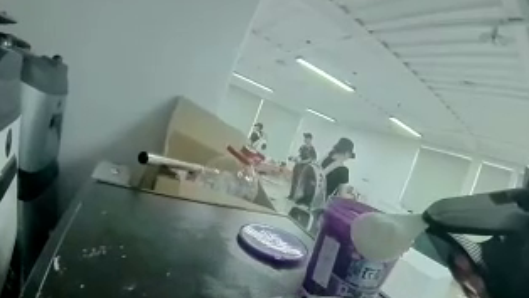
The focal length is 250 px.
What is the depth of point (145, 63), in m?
1.200
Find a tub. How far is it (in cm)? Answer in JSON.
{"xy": [342, 251], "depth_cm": 38.2}
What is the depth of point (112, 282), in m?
0.258
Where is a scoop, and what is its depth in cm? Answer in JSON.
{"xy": [386, 234], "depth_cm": 19.0}
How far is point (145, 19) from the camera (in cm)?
111.2
